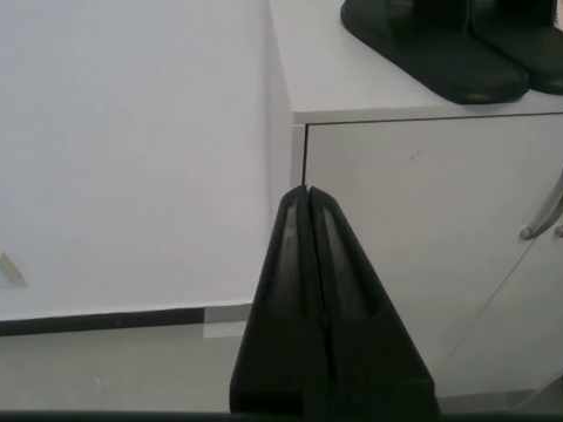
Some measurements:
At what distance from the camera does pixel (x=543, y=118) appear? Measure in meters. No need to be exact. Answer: 0.26 m
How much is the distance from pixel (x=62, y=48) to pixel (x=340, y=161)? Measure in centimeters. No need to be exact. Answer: 39 cm
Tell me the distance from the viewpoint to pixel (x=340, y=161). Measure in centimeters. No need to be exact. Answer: 26 cm
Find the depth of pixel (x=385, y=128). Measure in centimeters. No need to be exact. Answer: 25 cm
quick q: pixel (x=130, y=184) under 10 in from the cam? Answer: no
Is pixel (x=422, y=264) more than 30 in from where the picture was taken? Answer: no
